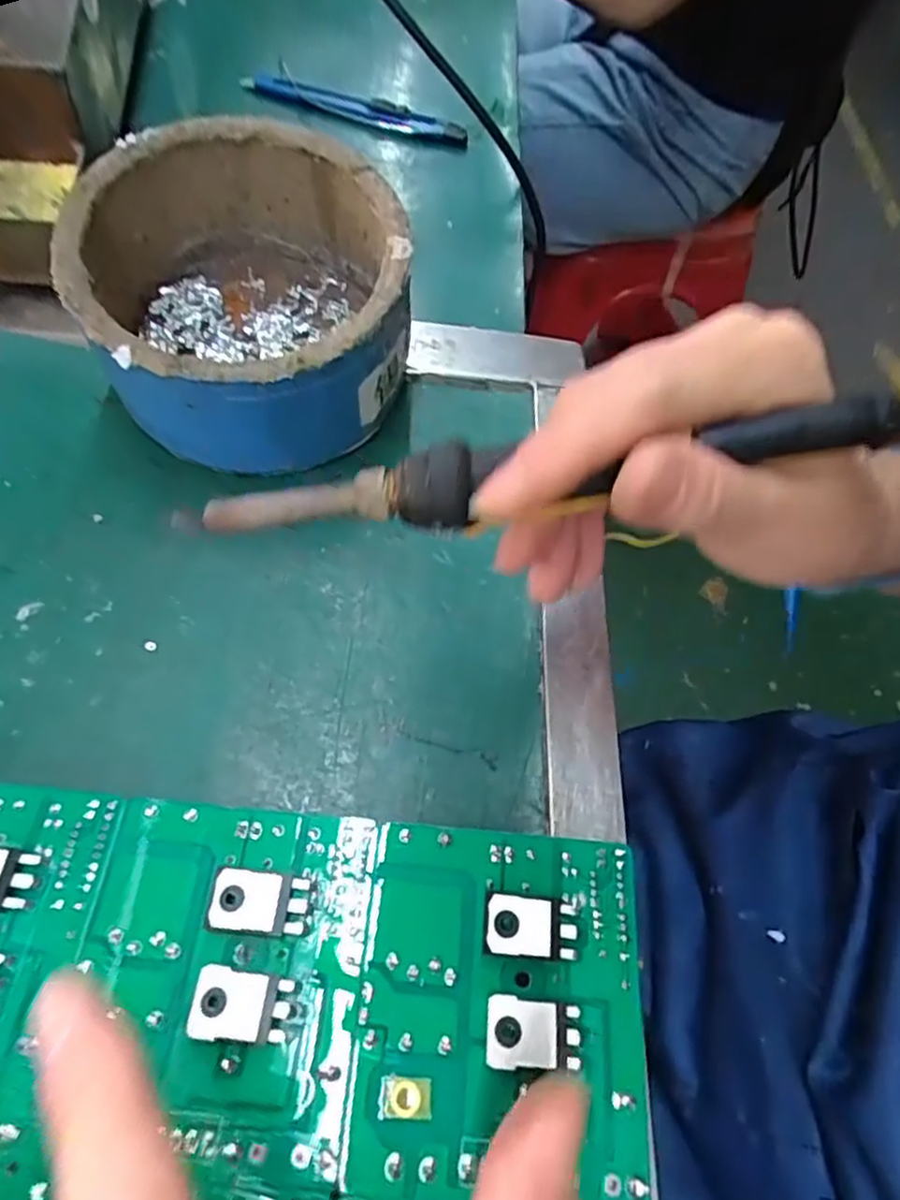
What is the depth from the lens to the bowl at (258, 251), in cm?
27.2
